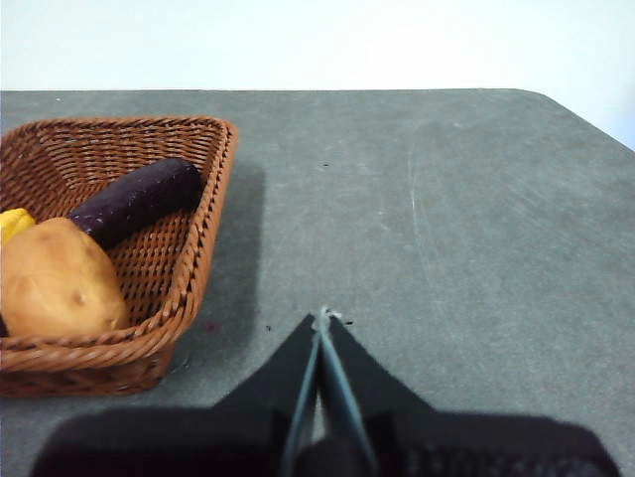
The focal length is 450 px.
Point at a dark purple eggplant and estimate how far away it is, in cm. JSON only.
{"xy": [140, 199], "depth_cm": 33.2}
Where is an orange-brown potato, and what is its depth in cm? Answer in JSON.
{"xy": [55, 281], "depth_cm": 22.5}
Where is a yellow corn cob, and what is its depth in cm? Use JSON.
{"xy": [12, 225], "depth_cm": 29.1}
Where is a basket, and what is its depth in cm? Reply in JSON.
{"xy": [203, 234], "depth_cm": 26.6}
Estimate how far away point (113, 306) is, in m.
0.235
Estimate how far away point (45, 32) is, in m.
0.630
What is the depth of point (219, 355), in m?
0.272
